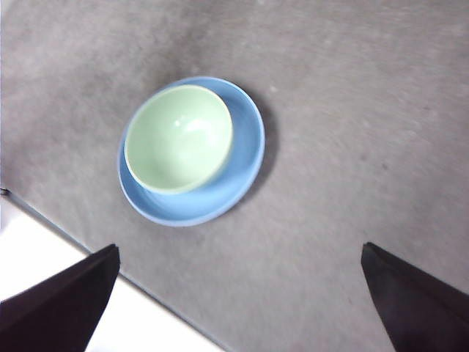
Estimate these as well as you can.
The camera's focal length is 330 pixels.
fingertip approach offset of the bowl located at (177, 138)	32.1 cm
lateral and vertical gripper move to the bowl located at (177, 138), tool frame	left by 8.3 cm, then down by 4.2 cm
